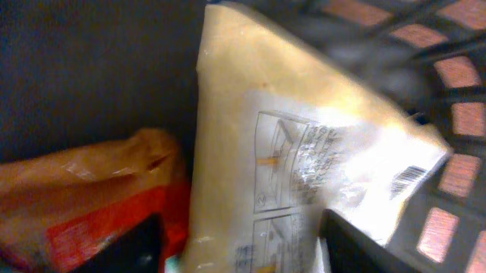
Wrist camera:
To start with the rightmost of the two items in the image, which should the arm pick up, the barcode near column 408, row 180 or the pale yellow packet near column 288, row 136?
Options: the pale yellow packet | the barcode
the barcode
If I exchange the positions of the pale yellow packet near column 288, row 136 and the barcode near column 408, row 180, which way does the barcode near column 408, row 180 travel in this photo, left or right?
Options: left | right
left
